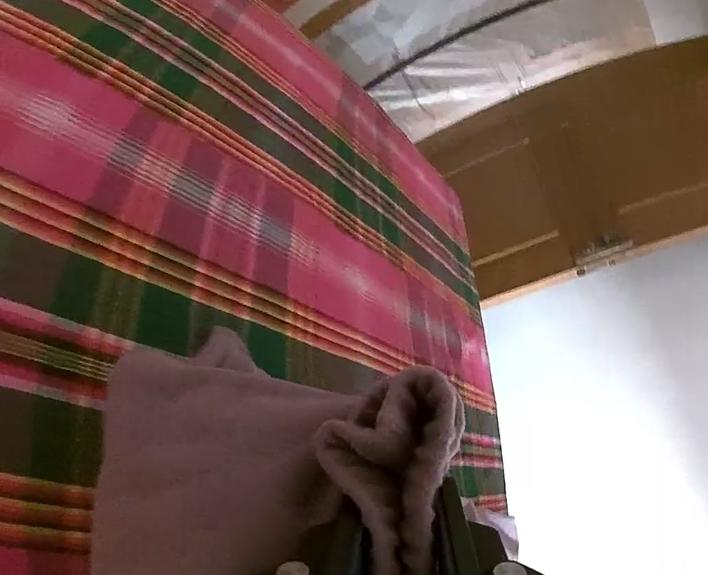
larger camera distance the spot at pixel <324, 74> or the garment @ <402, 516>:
spot at pixel <324, 74>
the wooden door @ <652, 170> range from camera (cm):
106.2
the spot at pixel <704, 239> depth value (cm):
106.6
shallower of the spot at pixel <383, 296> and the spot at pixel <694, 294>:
spot at pixel <383, 296>
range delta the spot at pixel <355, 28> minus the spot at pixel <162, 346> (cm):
129.8
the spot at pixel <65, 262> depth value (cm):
18.5
